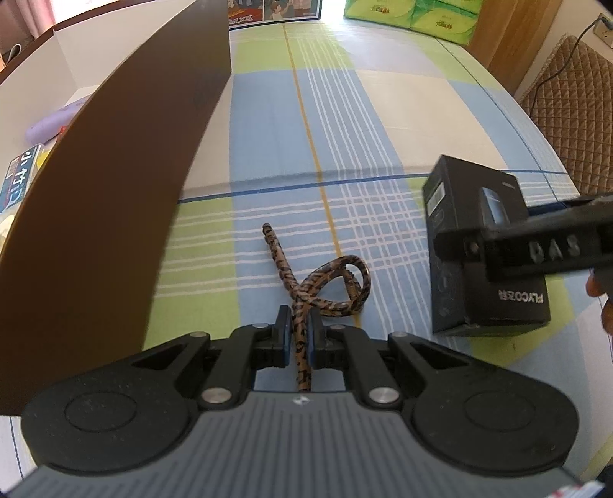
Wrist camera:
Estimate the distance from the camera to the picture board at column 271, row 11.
around 13.2 in
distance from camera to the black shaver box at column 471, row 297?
around 5.4 in
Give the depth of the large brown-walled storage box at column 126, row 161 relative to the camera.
around 4.7 in
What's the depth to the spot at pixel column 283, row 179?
around 8.4 in
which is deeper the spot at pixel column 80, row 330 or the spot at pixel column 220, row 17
the spot at pixel column 220, row 17
